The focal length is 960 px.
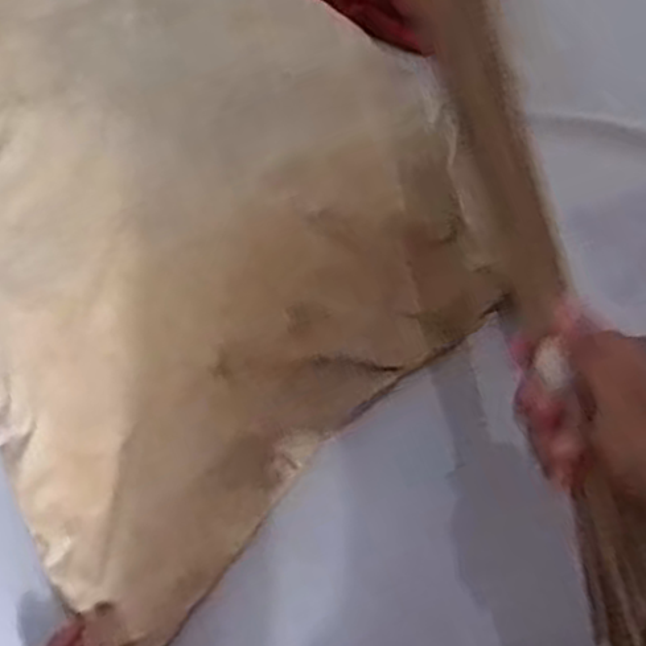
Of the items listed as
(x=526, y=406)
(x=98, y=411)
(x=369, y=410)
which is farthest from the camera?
(x=369, y=410)

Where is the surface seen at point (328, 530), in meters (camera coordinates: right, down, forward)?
(0.003, 0.127, 0.634)

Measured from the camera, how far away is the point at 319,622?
61.5cm

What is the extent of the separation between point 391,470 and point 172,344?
0.555ft

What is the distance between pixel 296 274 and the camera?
0.618m

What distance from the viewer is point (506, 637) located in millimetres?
612

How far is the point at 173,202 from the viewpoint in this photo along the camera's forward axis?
61.0 cm

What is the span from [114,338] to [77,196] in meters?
0.097

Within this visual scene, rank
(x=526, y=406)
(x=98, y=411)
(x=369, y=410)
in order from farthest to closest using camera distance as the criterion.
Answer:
(x=369, y=410)
(x=98, y=411)
(x=526, y=406)

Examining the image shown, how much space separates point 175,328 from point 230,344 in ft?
0.117

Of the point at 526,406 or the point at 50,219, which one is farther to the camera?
the point at 50,219

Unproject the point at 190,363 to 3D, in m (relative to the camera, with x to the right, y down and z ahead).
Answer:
(-0.082, 0.023, 0.601)

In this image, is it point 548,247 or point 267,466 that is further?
point 267,466

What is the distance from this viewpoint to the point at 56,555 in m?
0.617

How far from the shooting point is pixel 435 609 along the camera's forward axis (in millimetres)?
620

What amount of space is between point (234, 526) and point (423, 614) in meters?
0.126

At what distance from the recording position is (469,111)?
19.88 inches

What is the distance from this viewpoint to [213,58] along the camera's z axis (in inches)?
25.68

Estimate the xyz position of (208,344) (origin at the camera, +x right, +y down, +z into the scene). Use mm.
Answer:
(-71, 11, 602)

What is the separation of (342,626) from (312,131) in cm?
31.2

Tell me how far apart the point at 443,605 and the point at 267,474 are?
13.2cm

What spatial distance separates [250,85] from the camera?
648 mm

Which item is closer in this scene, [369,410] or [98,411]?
[98,411]
